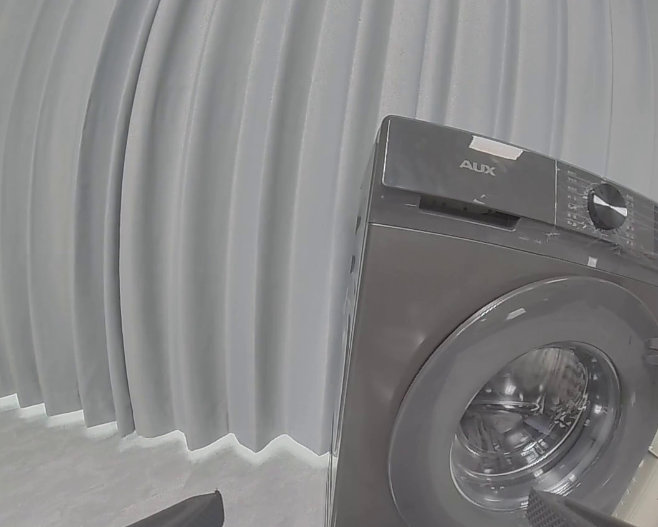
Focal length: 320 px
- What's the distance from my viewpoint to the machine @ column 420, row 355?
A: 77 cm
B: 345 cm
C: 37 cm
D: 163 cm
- C
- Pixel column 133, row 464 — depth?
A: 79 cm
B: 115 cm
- A
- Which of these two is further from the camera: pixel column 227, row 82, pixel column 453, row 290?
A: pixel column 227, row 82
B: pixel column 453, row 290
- A
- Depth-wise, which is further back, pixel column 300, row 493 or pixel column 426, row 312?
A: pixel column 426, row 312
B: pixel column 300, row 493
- B
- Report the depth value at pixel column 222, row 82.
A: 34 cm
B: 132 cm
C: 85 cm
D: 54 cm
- C
